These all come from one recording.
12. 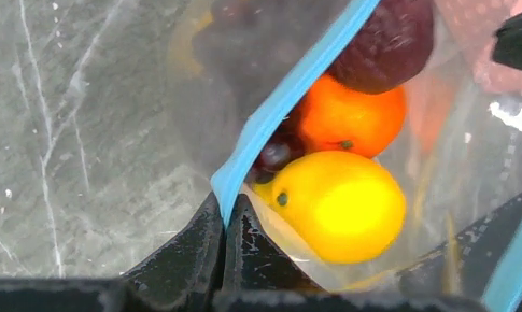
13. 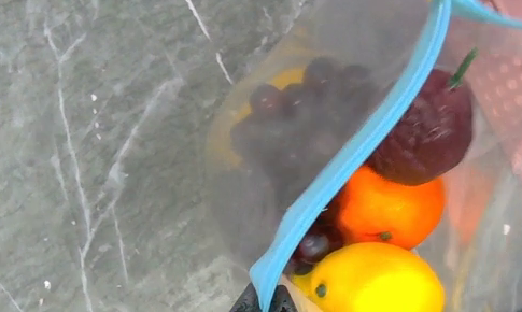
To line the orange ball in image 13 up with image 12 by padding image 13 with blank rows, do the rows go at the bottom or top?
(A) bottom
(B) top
(A) bottom
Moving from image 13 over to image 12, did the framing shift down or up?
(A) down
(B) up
(A) down
